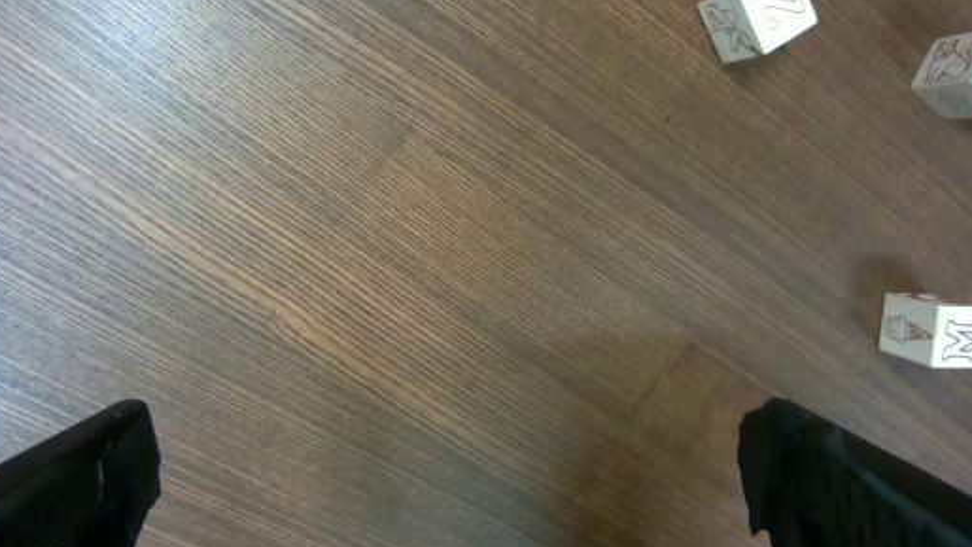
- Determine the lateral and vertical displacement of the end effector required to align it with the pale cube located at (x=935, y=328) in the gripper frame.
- Right 22.3 cm and down 10.0 cm.
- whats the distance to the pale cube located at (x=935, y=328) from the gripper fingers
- 29.3 cm.
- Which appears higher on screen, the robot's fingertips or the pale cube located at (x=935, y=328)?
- The pale cube located at (x=935, y=328).
